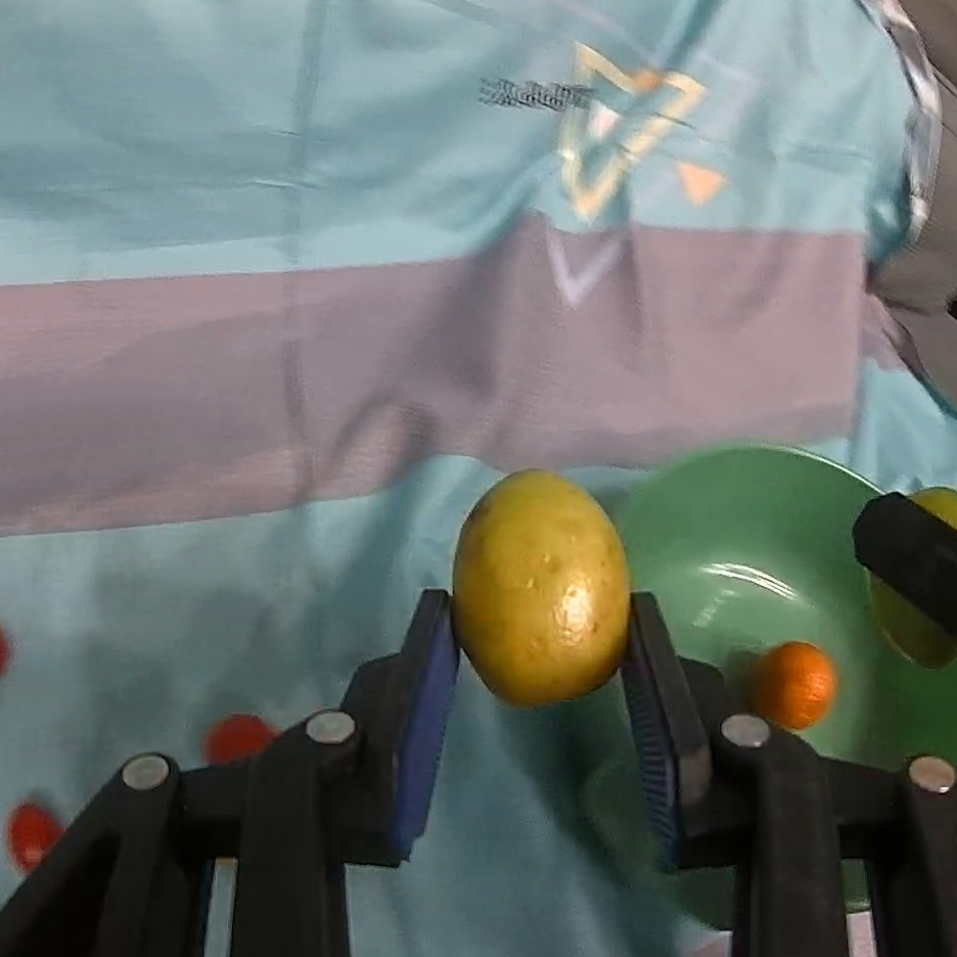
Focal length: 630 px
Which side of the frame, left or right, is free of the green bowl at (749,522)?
left
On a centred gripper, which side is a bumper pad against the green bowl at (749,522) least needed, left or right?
left
